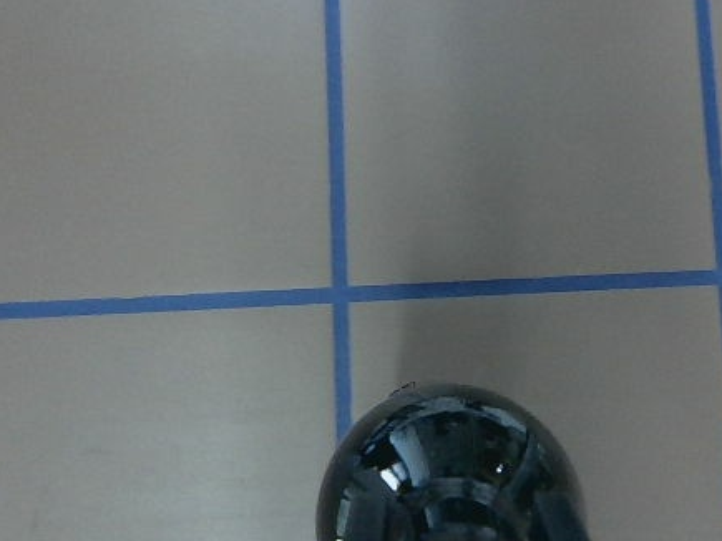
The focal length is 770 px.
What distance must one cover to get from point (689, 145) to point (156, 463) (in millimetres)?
384

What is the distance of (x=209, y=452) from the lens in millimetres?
464

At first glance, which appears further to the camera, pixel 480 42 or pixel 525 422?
pixel 480 42

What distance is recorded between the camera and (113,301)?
473 millimetres

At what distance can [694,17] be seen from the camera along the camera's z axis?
48.9cm

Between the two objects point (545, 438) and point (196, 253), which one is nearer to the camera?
point (545, 438)

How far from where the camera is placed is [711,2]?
490 mm

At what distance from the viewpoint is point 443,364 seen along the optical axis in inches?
18.44

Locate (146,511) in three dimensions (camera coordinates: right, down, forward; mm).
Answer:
(-126, 142, 460)

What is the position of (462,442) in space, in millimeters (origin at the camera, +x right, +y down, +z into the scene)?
(24, 41, 184)

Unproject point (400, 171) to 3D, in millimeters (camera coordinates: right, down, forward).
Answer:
(25, -62, 479)

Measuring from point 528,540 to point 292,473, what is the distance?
326mm

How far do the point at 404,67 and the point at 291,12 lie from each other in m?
0.08

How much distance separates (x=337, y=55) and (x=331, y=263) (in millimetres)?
132

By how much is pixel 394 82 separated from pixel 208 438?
0.812 ft

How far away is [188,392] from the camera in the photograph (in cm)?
46.7

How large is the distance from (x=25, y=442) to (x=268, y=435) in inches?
5.59

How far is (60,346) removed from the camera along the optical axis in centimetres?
47.0

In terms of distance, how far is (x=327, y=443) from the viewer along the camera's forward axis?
1.522ft

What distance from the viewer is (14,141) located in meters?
0.48
